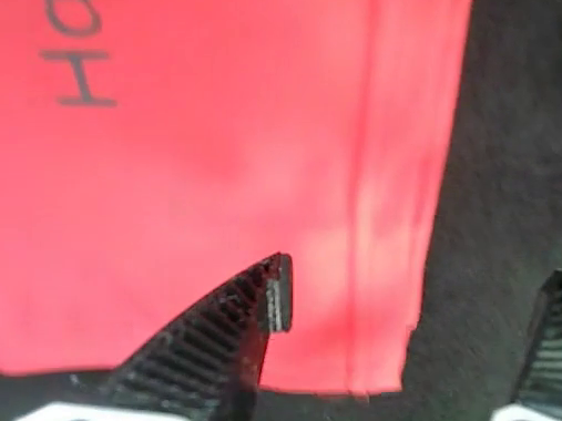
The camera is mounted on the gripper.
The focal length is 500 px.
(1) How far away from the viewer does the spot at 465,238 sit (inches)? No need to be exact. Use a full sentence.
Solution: The scene depth at the spot at 465,238 is 7 inches.
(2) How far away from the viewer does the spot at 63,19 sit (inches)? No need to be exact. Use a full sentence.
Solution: The scene depth at the spot at 63,19 is 6 inches.
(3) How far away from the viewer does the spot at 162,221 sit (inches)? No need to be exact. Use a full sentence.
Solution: The scene depth at the spot at 162,221 is 7 inches.
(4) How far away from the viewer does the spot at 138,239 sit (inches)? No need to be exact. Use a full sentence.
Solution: The scene depth at the spot at 138,239 is 7 inches.
